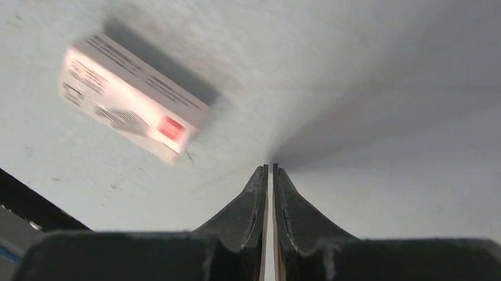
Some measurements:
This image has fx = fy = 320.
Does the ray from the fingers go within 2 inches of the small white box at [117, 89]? No
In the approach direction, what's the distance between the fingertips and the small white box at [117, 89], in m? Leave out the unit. 0.008
